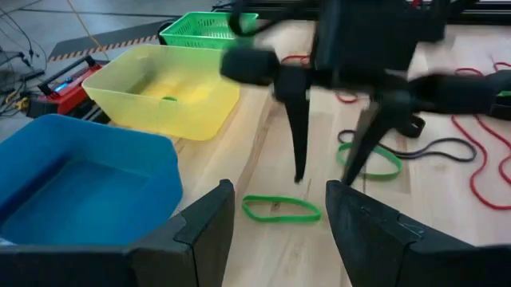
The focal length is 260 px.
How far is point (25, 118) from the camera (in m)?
1.880
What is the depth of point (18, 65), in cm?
250.6
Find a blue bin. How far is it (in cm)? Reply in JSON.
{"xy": [91, 187], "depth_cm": 29.3}
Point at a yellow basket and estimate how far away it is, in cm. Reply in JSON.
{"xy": [160, 91], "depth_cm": 42.3}
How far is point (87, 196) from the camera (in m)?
0.285
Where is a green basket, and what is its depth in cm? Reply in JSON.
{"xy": [197, 22], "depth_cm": 52.5}
